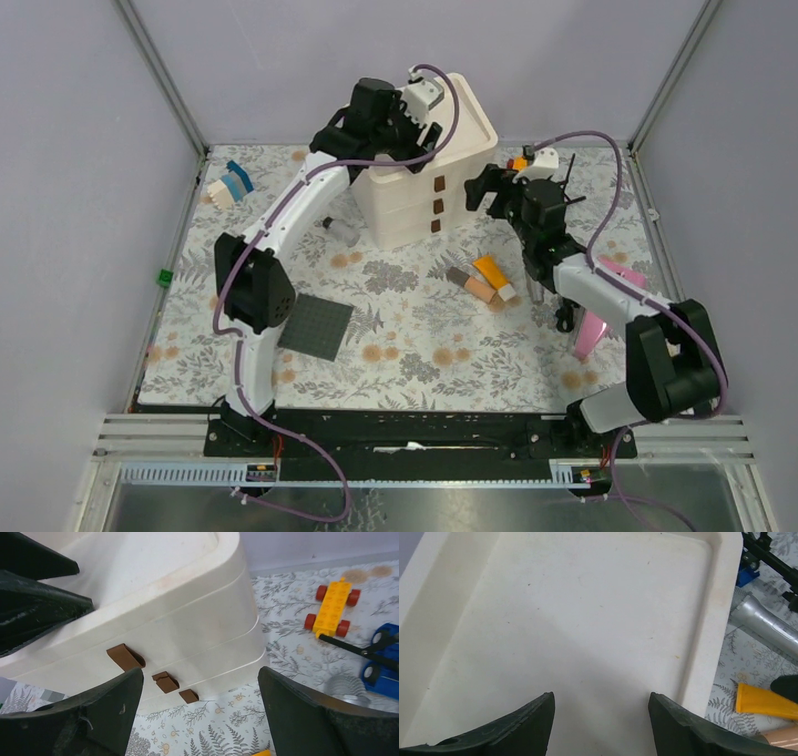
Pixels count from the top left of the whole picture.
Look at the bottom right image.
forward TCP travel left to the silver-grey tube at column 780, row 633	18.6 cm
the silver-grey tube at column 780, row 633 sideways correction	right by 26.2 cm
